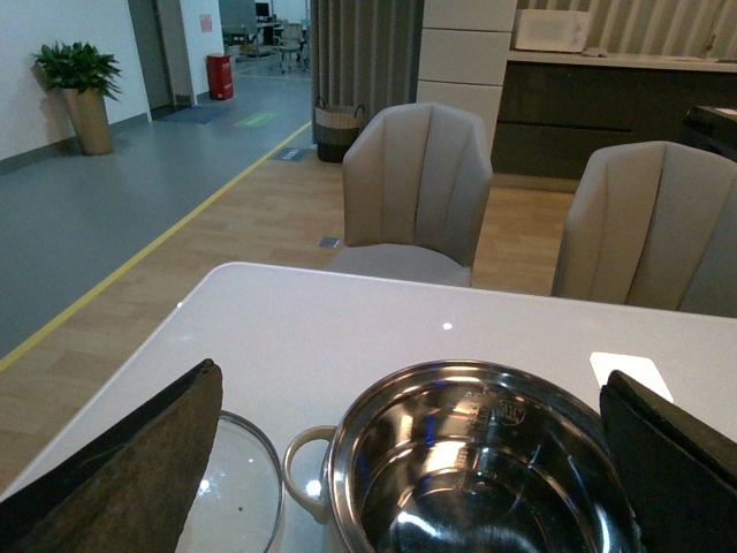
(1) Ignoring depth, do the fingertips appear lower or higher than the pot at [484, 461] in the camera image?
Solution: higher
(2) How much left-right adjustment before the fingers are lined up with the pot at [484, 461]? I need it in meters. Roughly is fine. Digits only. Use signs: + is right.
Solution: 0.10
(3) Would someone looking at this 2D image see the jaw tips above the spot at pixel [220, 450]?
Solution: yes
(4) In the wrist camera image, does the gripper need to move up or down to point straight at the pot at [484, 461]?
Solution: down
